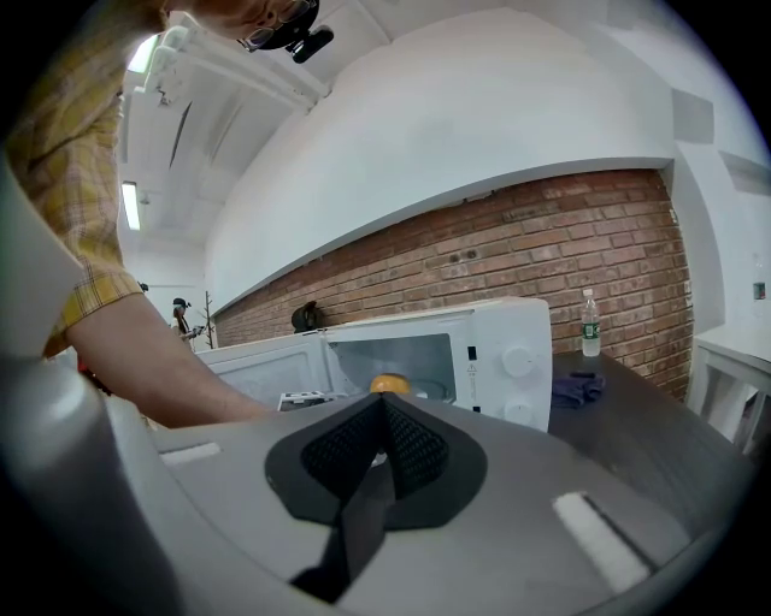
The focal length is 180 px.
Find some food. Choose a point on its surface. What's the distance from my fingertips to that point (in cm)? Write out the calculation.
Where the fingertips would meet: pixel (374, 391), depth ~ 10.7 cm
Food: pixel (388, 383), depth ~ 38.5 cm
Forward = object depth - fingertip depth = 38.5 - 10.7 = 27.8 cm
Right of the fingertips ~ 1.3 cm
Down from the fingertips ~ 11.9 cm
Total distance = sqrt(forward**2 + right**2 + down**2) = sqrt(27.8**2 + 1.3**2 + 11.9**2) = 30.3 cm
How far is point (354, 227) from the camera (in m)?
0.801
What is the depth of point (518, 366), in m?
0.194
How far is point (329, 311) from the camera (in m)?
1.094
